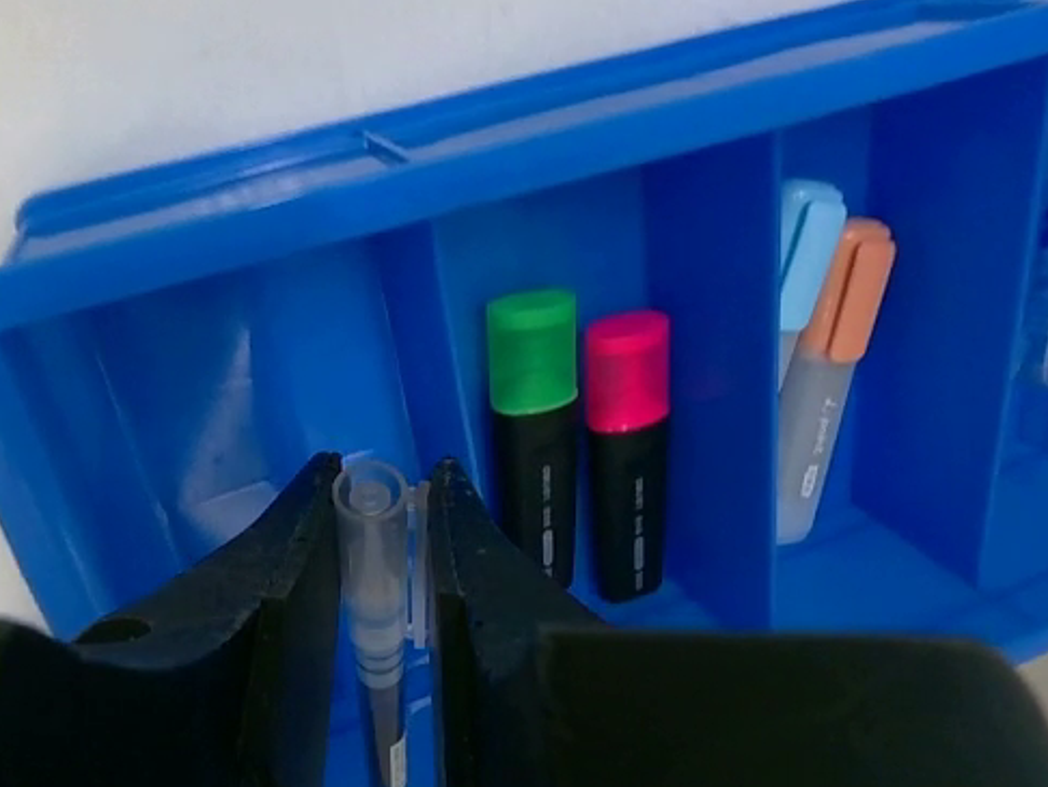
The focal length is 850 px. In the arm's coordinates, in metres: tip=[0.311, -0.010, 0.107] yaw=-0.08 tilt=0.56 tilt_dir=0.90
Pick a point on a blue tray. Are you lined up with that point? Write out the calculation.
Blue tray: pixel (190, 326)
Spot straight below the gripper: (384, 473)
Offset right in the image ~ -0.026 m
Offset up in the image ~ -0.004 m
Image right, in the arm's axes = (cos(yaw), sin(yaw)) = (cos(-0.08), sin(-0.08)) = (0.997, -0.080)
Image up, in the arm's axes = (-sin(yaw), cos(yaw)) = (0.080, 0.997)
Move = offset right * image right + offset up * image up = -0.026 * (0.997, -0.080) + (-0.004) * (0.080, 0.997) = (-0.026, -0.002) m
Target = tip + move = (0.311, -0.010) + (-0.026, -0.002) = (0.285, -0.012) m
Distance to move = sqrt((-0.026)**2 + (-0.002)**2) = 0.026 m
Lined up (within 0.02 m)? 0.026 >= 0.02, so no
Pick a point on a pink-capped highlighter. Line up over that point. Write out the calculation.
Pink-capped highlighter: pixel (626, 343)
Spot straight below the gripper: (384, 473)
Offset right in the image ~ 0.095 m
Offset up in the image ~ -0.015 m, after correcting for the viewing angle (in raw pixels, the point is above the landing spot)
Image right, in the arm's axes = (cos(yaw), sin(yaw)) = (cos(-0.08), sin(-0.08)) = (0.997, -0.080)
Image up, in the arm's axes = (-sin(yaw), cos(yaw)) = (0.080, 0.997)
Move = offset right * image right + offset up * image up = 0.095 * (0.997, -0.080) + (-0.015) * (0.080, 0.997) = (0.094, -0.023) m
Target = tip + move = (0.311, -0.010) + (0.094, -0.023) = (0.405, -0.033) m
Distance to move = sqrt(0.094**2 + (-0.023)**2) = 0.097 m
Lined up before moving (within 0.02 m)? 0.097 >= 0.02, so no
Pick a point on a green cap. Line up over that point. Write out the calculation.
Green cap: pixel (531, 326)
Spot straight below the gripper: (384, 473)
Offset right in the image ~ 0.065 m
Offset up in the image ~ -0.008 m, after correcting for the viewing angle (in raw pixels, the point is above the landing spot)
Image right, in the arm's axes = (cos(yaw), sin(yaw)) = (cos(-0.08), sin(-0.08)) = (0.997, -0.080)
Image up, in the arm's axes = (-sin(yaw), cos(yaw)) = (0.080, 0.997)
Move = offset right * image right + offset up * image up = 0.065 * (0.997, -0.080) + (-0.008) * (0.080, 0.997) = (0.064, -0.013) m
Target = tip + move = (0.311, -0.010) + (0.064, -0.013) = (0.375, -0.023) m
Distance to move = sqrt(0.064**2 + (-0.013)**2) = 0.065 m
Lined up before moving (within 0.02 m)? 0.065 >= 0.02, so no
